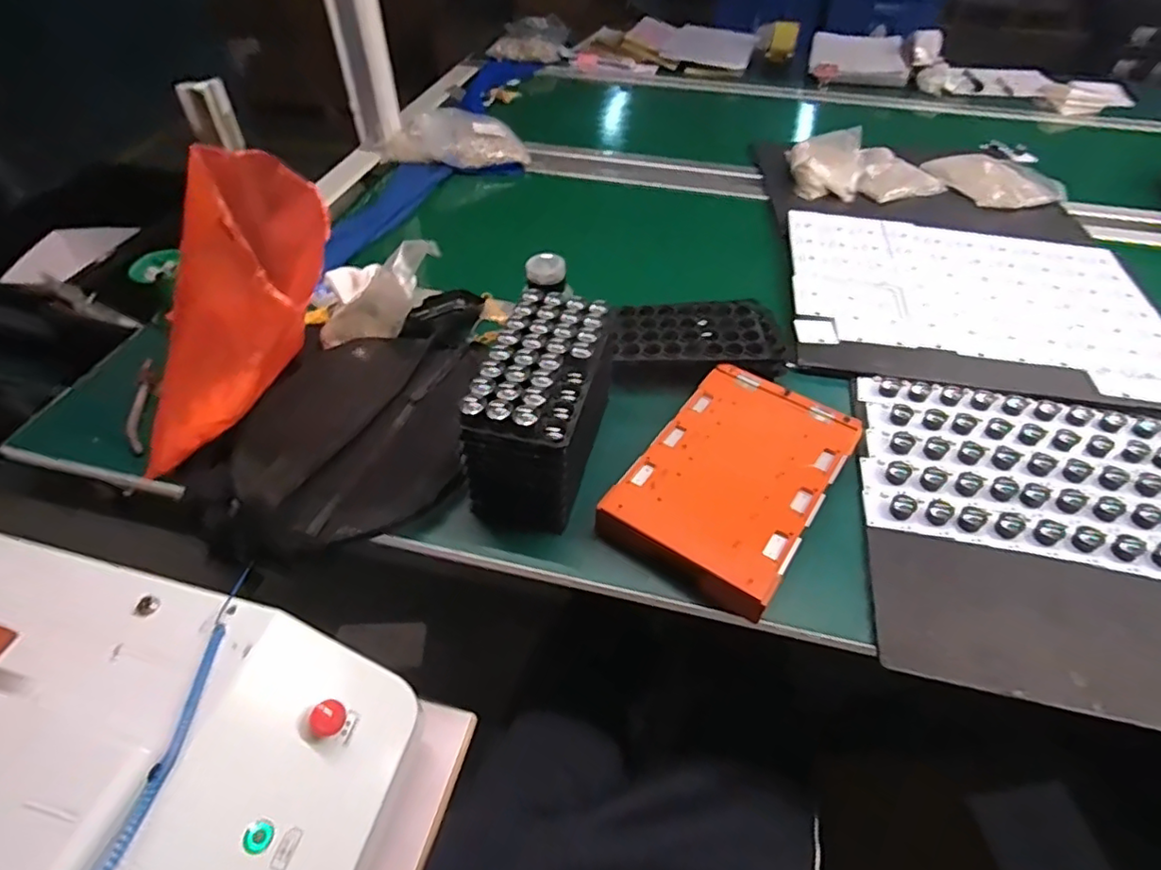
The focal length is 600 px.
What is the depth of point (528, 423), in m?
0.547
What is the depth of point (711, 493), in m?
0.575
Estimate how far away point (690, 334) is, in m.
0.704
